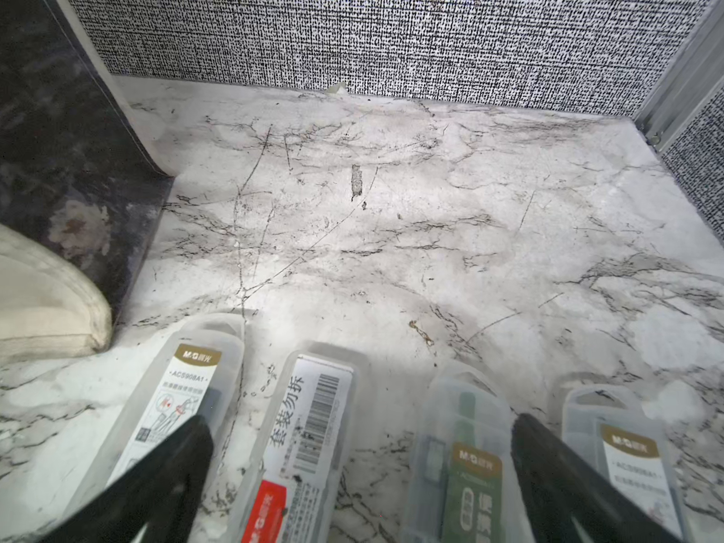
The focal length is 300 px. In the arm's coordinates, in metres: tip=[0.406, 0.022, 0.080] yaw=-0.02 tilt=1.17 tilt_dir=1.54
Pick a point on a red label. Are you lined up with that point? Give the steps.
Red label: at (268, 512)
Spot straight below the gripper: (361, 475)
Error right in the picture ≈ -0.039 m
Error up in the picture ≈ -0.015 m
Picture right, in the arm's axes = (cos(yaw), sin(yaw)) = (cos(-0.02), sin(-0.02)) = (1.000, -0.020)
Picture up, in the arm's axes = (-sin(yaw), cos(yaw)) = (0.020, 1.000)
Move = error right * picture right + error up * picture up = -0.039 * (1.000, -0.020) + (-0.015) * (0.020, 1.000) = (-0.039, -0.014) m
Target = tip + move = (0.406, 0.022) + (-0.039, -0.014) = (0.367, 0.008) m
Distance to move = sqrt((-0.039)^2 + (-0.014)^2) = 0.041 m
Lined up (within 0.02 m)? 0.041 >= 0.02, so no
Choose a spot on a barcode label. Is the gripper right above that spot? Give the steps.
Barcode label: at (313, 434)
Spot straight below the gripper: (361, 475)
Error right in the picture ≈ -0.023 m
Error up in the picture ≈ 0.012 m
Picture right, in the arm's axes = (cos(yaw), sin(yaw)) = (cos(-0.02), sin(-0.02)) = (1.000, -0.020)
Picture up, in the arm's axes = (-sin(yaw), cos(yaw)) = (0.020, 1.000)
Move = error right * picture right + error up * picture up = -0.023 * (1.000, -0.020) + 0.012 * (0.020, 1.000) = (-0.023, 0.012) m
Target = tip + move = (0.406, 0.022) + (-0.023, 0.012) = (0.383, 0.034) m
Distance to move = sqrt((-0.023)^2 + 0.012^2) = 0.026 m
Lined up (within 0.02 m)? 0.026 >= 0.02, so no
